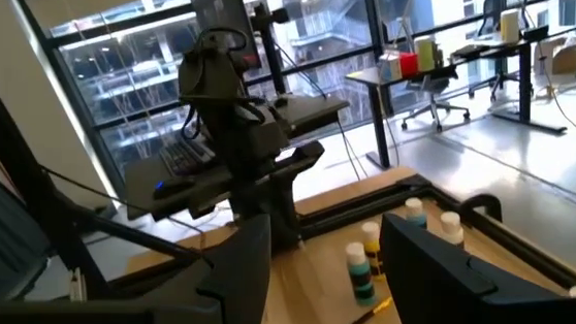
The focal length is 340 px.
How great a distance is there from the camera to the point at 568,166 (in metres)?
2.162

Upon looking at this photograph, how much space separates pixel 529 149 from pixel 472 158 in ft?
1.361

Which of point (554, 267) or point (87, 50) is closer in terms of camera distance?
point (554, 267)

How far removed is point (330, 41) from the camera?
3641 millimetres

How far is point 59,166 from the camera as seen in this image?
3.260 m

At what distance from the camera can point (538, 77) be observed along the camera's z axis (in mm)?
3504

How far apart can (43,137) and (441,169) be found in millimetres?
3547

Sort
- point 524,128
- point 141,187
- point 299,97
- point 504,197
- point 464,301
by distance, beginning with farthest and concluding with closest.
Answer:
point 524,128 > point 504,197 > point 299,97 > point 141,187 > point 464,301

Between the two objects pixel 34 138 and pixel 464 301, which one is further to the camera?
pixel 34 138

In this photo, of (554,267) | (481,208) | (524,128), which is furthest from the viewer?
(524,128)

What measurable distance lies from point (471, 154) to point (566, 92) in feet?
5.294

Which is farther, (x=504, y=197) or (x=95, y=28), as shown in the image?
(x=95, y=28)

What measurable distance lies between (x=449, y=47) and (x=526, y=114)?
1.080m

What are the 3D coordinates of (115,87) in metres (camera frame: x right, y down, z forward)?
(-1.758, -0.762, 3.447)

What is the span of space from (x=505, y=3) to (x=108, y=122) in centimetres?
452.3

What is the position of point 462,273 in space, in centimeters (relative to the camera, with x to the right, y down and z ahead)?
(3.4, 2.2, 6.3)

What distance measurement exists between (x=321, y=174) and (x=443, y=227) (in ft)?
8.287

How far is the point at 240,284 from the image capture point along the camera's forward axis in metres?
0.067

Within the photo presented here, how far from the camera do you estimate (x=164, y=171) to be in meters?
1.208

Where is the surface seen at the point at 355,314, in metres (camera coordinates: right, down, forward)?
(0.104, 0.233, 0.503)

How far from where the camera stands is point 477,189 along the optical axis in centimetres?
221.6

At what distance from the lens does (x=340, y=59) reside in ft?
12.047

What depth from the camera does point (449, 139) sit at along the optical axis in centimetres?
305.9
